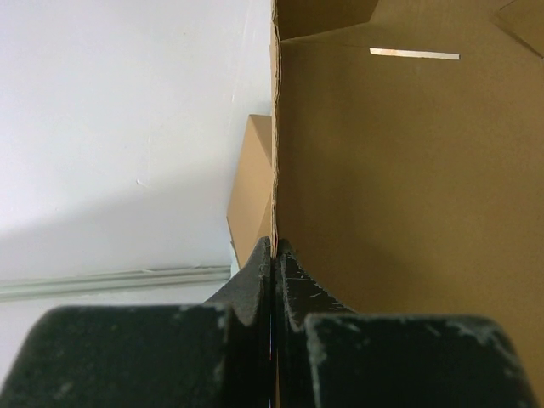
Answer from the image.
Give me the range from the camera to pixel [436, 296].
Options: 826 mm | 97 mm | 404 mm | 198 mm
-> 198 mm
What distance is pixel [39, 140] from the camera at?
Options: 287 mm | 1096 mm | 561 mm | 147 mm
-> 561 mm
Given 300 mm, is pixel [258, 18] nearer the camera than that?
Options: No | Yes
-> No
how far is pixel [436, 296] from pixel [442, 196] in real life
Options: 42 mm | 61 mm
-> 61 mm
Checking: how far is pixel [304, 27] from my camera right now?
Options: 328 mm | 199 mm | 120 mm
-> 199 mm
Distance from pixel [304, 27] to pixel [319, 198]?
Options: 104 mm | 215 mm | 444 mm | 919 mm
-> 104 mm
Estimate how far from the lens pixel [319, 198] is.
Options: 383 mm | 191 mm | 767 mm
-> 191 mm
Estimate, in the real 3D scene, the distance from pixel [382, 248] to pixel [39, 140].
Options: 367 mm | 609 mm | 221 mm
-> 609 mm
